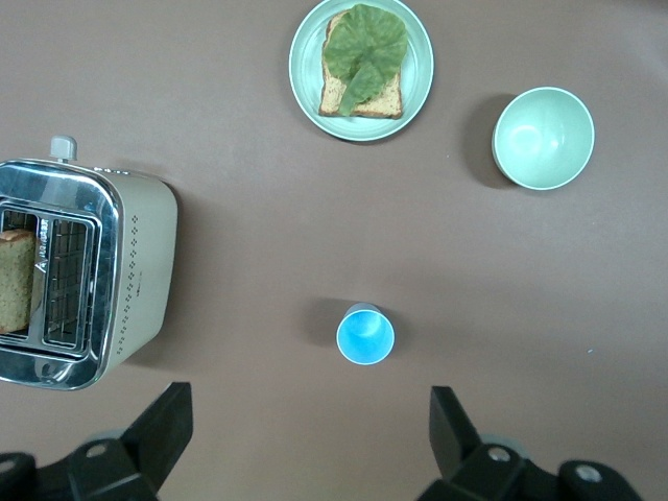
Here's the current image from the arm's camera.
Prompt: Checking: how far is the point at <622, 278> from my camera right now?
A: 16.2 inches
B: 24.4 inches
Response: B

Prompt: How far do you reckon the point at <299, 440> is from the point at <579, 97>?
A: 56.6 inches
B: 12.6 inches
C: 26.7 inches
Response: C

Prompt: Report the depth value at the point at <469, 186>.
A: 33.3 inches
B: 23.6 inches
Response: B

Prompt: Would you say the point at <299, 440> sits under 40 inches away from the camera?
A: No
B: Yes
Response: B

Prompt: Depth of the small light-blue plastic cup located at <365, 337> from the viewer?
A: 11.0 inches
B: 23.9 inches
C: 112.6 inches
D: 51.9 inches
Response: B

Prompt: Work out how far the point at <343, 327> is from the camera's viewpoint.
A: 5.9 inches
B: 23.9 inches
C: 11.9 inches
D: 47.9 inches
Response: B

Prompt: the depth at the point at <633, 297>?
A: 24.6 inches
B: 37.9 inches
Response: A

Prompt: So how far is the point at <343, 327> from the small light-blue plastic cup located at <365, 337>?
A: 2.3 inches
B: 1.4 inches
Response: B

